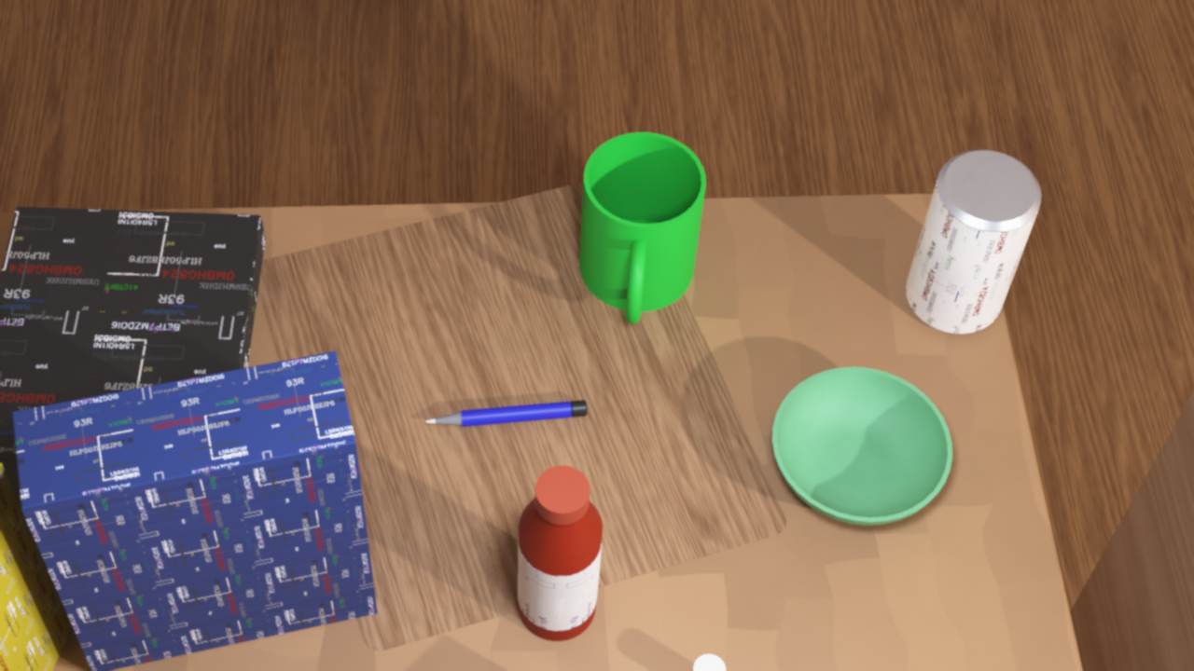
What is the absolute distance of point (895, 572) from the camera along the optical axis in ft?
3.841

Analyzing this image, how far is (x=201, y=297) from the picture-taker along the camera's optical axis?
1.233 m

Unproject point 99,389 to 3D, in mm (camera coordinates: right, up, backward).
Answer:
(-314, -34, -1191)

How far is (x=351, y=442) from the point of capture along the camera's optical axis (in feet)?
3.197

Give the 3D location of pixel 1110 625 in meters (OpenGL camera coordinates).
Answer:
(0.500, -0.283, -1.838)

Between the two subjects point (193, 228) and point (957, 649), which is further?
point (193, 228)

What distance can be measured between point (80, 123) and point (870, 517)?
1.702 m

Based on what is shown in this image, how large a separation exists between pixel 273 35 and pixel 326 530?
173.7 cm

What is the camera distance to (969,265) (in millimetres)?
1207

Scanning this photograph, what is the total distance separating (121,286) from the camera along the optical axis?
123.6 centimetres

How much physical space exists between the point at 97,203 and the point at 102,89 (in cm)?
20.0

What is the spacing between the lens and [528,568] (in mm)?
1073

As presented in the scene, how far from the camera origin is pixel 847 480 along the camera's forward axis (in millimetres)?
1202

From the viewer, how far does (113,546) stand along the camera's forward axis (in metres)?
0.998

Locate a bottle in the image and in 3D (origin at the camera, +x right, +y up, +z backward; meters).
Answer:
(559, 556), at (-0.021, -0.123, -1.050)

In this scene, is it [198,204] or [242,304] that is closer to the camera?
[242,304]

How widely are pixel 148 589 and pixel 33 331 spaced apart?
0.249 metres

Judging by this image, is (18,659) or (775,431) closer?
(18,659)

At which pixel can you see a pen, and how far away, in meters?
[514, 414], 1.213 meters
